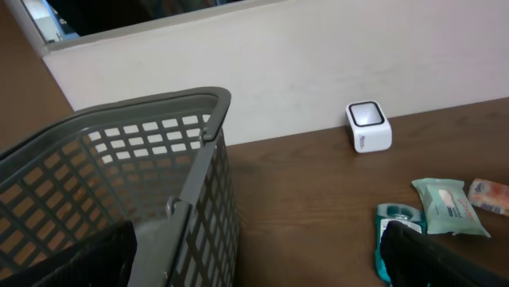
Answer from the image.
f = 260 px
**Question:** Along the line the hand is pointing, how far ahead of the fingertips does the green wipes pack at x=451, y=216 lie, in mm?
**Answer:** 244

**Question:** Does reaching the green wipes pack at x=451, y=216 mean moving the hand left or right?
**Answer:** right

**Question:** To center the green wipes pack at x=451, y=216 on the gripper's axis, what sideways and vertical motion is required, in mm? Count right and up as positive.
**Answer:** [311, -211]

